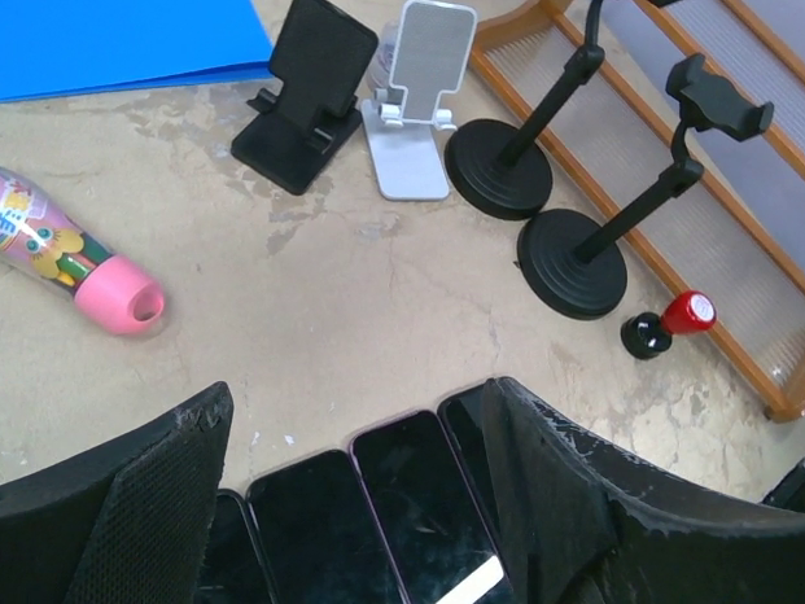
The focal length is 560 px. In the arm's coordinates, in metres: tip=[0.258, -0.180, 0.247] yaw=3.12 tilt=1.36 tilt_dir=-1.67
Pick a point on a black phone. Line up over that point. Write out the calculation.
Black phone: pixel (233, 574)
Spot straight below the gripper: (258, 515)
Gap right in the picture ≈ -0.010 m
Gap up in the picture ≈ -0.033 m
Picture right, in the arm's axes = (cos(yaw), sin(yaw)) = (cos(3.12), sin(3.12)) = (-1.000, 0.022)
Picture up, in the arm's axes = (-sin(yaw), cos(yaw)) = (-0.022, -1.000)
Move = gap right × picture right + gap up × picture up = -0.010 × (-1.000, 0.022) + (-0.033) × (-0.022, -1.000) = (0.011, 0.033) m
Goal = tip + move = (0.258, -0.180) + (0.011, 0.033) = (0.269, -0.147) m
Distance to move = √(0.011² + 0.033²) = 0.035 m
Lined up already (within 0.02 m)? 0.035 ≥ 0.02, so no
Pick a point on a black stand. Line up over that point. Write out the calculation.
Black stand: pixel (287, 144)
Spot straight below the gripper: (258, 515)
Gap right in the picture ≈ -0.013 m (measured parallel to the ground, though from here the point appears right of the landing spot)
Gap up in the picture ≈ 0.284 m
Picture right, in the arm's axes = (cos(yaw), sin(yaw)) = (cos(3.12), sin(3.12)) = (-1.000, 0.022)
Picture up, in the arm's axes = (-sin(yaw), cos(yaw)) = (-0.022, -1.000)
Move = gap right × picture right + gap up × picture up = -0.013 × (-1.000, 0.022) + 0.284 × (-0.022, -1.000) = (0.007, -0.284) m
Goal = tip + move = (0.258, -0.180) + (0.007, -0.284) = (0.265, -0.464) m
Distance to move = √(0.007² + (-0.284)²) = 0.284 m
Lined up already (within 0.02 m)? 0.284 ≥ 0.02, so no
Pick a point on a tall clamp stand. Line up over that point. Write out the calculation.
Tall clamp stand: pixel (569, 254)
Spot straight below the gripper: (258, 515)
Gap right in the picture ≈ 0.248 m
Gap up in the picture ≈ 0.232 m
Picture right, in the arm's axes = (cos(yaw), sin(yaw)) = (cos(3.12), sin(3.12)) = (-1.000, 0.022)
Picture up, in the arm's axes = (-sin(yaw), cos(yaw)) = (-0.022, -1.000)
Move = gap right × picture right + gap up × picture up = 0.248 × (-1.000, 0.022) + 0.232 × (-0.022, -1.000) = (-0.253, -0.227) m
Goal = tip + move = (0.258, -0.180) + (-0.253, -0.227) = (0.005, -0.407) m
Distance to move = √((-0.253)² + (-0.227)²) = 0.340 m
Lined up already (within 0.02 m)? 0.340 ≥ 0.02, so no
